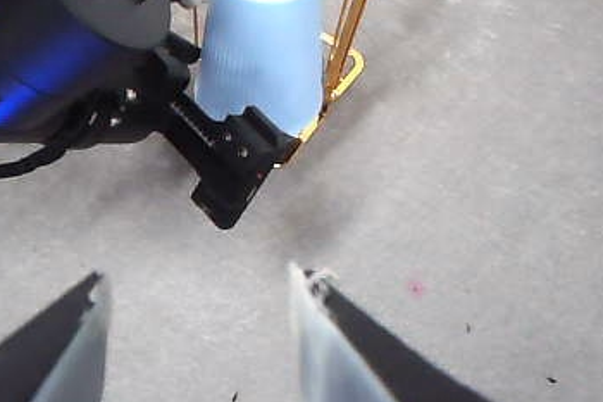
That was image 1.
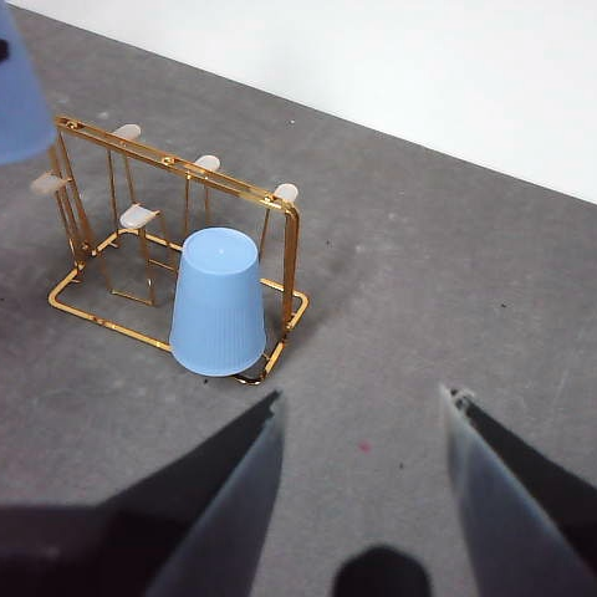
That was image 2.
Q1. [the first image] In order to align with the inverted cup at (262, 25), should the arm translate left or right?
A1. Right.

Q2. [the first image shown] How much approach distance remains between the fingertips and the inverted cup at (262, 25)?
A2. Around 28cm forward.

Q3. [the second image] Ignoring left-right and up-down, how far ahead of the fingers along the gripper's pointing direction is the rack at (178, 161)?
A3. The rack at (178, 161): 35cm.

